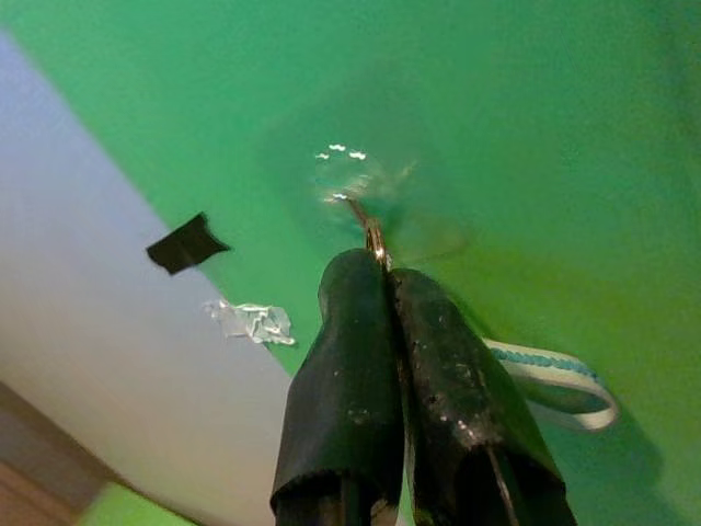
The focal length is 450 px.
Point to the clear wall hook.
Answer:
[348,176]

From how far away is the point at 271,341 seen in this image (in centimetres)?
21.8

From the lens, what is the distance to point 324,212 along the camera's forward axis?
0.450ft

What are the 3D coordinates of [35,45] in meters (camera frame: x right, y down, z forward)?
(-0.114, -0.077, 0.161)

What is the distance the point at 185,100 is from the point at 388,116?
70 millimetres

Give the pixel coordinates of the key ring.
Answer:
[372, 232]

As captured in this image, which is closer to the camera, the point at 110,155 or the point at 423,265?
the point at 423,265

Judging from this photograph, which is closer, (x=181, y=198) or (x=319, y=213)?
(x=319, y=213)

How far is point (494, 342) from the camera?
0.434 ft

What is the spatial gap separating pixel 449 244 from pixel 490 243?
0.011m

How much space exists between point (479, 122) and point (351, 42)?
0.035 metres

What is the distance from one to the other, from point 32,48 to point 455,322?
184 mm

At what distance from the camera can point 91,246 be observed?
25.8 cm

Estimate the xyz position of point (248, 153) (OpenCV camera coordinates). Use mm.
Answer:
(-33, -33, 140)

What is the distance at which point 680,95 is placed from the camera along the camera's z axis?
0.259 ft

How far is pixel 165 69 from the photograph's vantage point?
5.34 inches

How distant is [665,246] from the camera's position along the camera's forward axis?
9.6 centimetres

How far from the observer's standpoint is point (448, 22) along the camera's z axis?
9.0 cm

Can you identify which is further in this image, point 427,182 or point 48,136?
point 48,136
